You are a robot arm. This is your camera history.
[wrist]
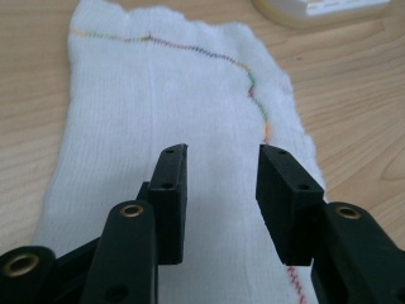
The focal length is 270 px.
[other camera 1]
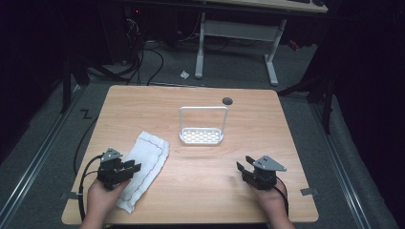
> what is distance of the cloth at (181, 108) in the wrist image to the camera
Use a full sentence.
From the look of it, the cloth at (181, 108) in the wrist image is 6.4 in from the camera.
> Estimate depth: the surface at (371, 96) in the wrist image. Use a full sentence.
The image puts the surface at (371, 96) in the wrist image at a depth of 8.2 in.
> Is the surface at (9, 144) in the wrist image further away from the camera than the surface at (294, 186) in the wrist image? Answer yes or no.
yes
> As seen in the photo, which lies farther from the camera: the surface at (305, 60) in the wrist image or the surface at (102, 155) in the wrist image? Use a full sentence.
Checking the surface at (305, 60) in the wrist image against the surface at (102, 155) in the wrist image, the farther from the camera turns out to be the surface at (305, 60) in the wrist image.
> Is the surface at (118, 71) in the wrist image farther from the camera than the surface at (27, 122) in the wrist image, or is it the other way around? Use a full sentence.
Between the surface at (27, 122) in the wrist image and the surface at (118, 71) in the wrist image, the one that lies farther from the camera is the surface at (118, 71) in the wrist image.
